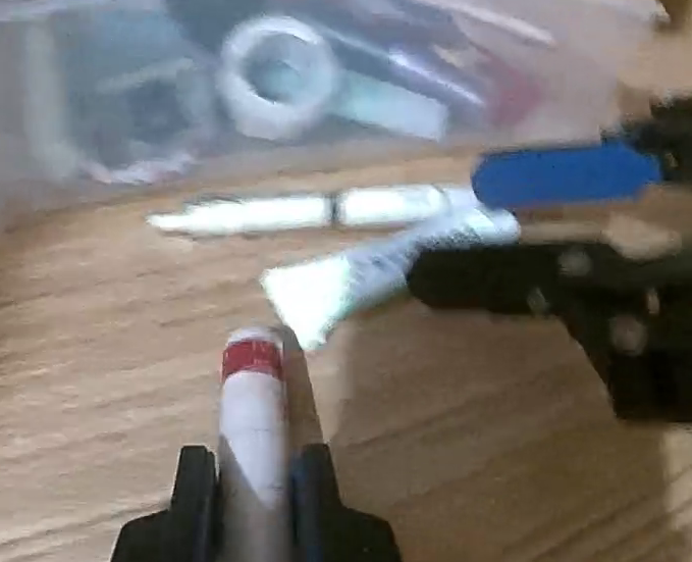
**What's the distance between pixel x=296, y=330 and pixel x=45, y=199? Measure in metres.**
roughly 0.086 m

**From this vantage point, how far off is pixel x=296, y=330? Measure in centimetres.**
Somewhere near 17.1 cm.

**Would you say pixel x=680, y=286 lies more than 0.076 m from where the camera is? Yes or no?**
yes

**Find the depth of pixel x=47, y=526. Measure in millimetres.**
That's 121 mm.

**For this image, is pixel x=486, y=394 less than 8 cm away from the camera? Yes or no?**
no

